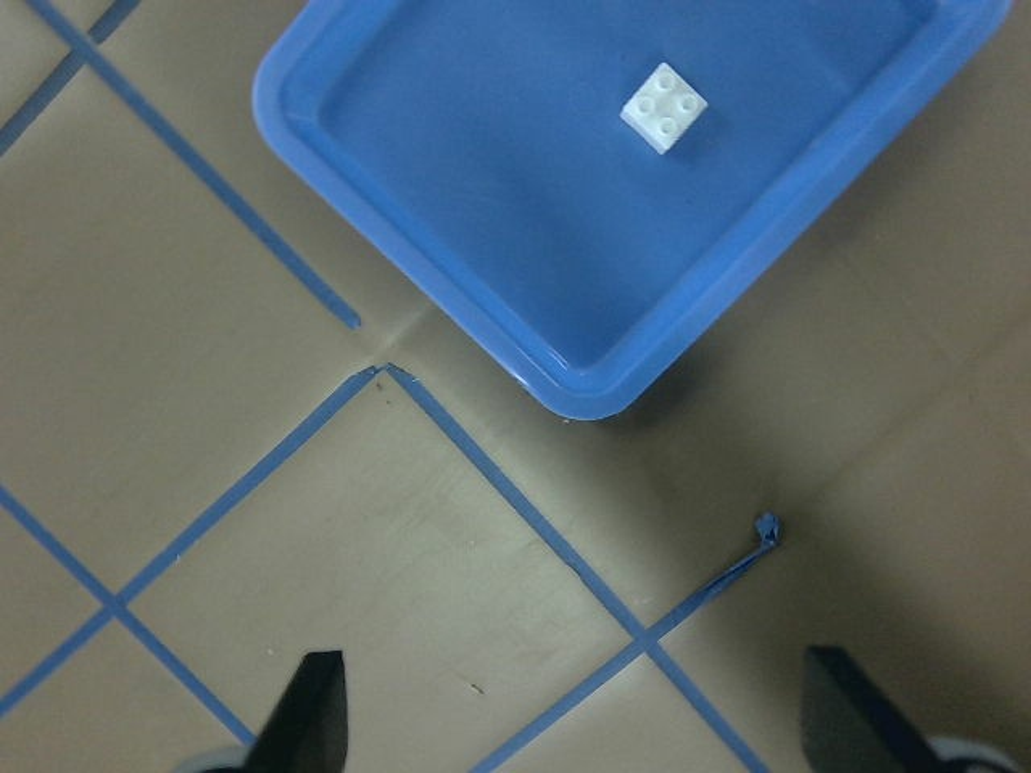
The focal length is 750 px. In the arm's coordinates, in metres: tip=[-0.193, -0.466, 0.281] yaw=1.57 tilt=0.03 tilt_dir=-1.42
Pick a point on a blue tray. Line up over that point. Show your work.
Blue tray: pixel (456, 128)
Where the gripper would land: (557, 428)
Offset right in the image ≈ -0.053 m
Offset up in the image ≈ 0.175 m
Image right, in the arm's axes = (cos(yaw), sin(yaw)) = (cos(1.57), sin(1.57)) = (0.001, 1.000)
Image up, in the arm's axes = (-sin(yaw), cos(yaw)) = (-1.000, 0.001)
Move = offset right * image right + offset up * image up = -0.053 * (0.001, 1.000) + 0.175 * (-1.000, 0.001) = (-0.175, -0.053) m
Target = tip + move = (-0.193, -0.466) + (-0.175, -0.053) = (-0.368, -0.519) m
Length of the move = sqrt((-0.175)^2 + (-0.053)^2) = 0.183 m
Lined up already (within 0.02 m)? 0.183 >= 0.02, so no
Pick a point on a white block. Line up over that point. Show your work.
White block: pixel (664, 105)
Where the gripper would land: (557, 428)
Offset right in the image ≈ 0.061 m
Offset up in the image ≈ 0.178 m
Image right, in the arm's axes = (cos(yaw), sin(yaw)) = (cos(1.57), sin(1.57)) = (0.001, 1.000)
Image up, in the arm's axes = (-sin(yaw), cos(yaw)) = (-1.000, 0.001)
Move = offset right * image right + offset up * image up = 0.061 * (0.001, 1.000) + 0.178 * (-1.000, 0.001) = (-0.178, 0.061) m
Target = tip + move = (-0.193, -0.466) + (-0.178, 0.061) = (-0.371, -0.405) m
Length of the move = sqrt((-0.178)^2 + 0.061^2) = 0.188 m
Lined up already (within 0.02 m)? 0.188 >= 0.02, so no
